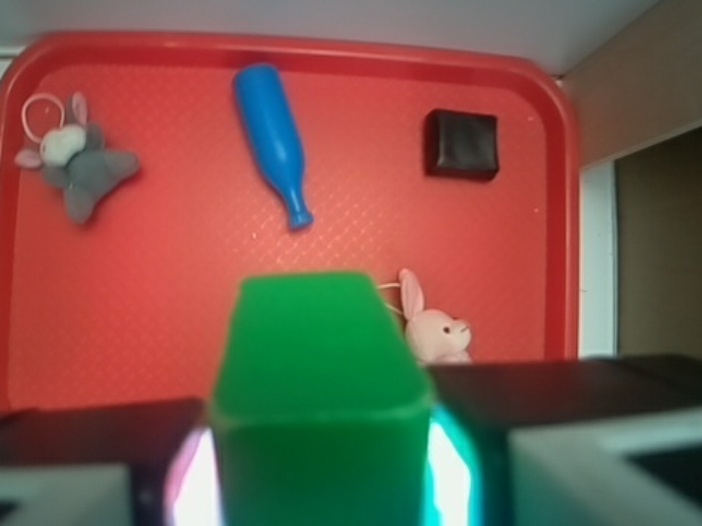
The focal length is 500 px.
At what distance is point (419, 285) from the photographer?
32.0 cm

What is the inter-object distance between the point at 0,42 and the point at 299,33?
0.688ft

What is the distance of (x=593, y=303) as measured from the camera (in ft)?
1.189

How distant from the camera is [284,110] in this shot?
314 mm

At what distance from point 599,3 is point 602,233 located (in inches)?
6.22

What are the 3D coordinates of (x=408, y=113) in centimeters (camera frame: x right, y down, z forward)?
(4.1, -10.5, 34.8)

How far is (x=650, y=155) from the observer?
341 mm

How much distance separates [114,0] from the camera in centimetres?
28.4

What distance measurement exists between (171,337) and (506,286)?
0.229 metres

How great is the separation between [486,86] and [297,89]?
0.443 ft

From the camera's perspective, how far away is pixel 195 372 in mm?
317

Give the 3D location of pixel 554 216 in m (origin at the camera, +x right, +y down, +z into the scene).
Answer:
(0.143, -0.033, 0.353)

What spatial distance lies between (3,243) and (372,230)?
24.3 centimetres

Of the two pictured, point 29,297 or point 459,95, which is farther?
point 459,95

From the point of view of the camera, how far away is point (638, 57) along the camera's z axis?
0.958 ft

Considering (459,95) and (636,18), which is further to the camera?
(459,95)

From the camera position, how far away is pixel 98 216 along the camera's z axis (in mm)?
314

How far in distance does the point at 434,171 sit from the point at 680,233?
161mm

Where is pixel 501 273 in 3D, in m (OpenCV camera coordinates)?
(0.105, 0.007, 0.349)

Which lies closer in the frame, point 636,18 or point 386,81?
point 636,18

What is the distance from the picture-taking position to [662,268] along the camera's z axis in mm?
330
